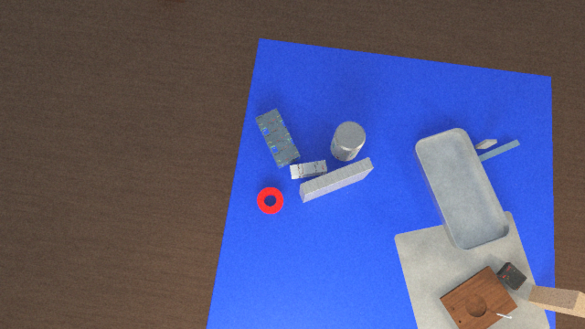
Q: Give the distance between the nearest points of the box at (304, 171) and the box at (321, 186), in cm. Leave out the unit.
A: 2.1
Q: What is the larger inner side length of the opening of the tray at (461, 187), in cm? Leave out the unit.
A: 29.1
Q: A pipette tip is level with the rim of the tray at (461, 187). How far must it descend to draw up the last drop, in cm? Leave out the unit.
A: 2.3
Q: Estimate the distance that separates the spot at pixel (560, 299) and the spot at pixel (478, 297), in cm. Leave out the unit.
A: 16.5
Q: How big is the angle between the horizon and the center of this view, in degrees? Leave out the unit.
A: 77
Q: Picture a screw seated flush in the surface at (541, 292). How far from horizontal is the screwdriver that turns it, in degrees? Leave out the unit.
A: 0
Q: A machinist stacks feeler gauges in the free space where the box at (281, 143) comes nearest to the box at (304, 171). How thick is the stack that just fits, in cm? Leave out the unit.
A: 1.1
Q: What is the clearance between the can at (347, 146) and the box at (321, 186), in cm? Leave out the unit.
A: 3.1
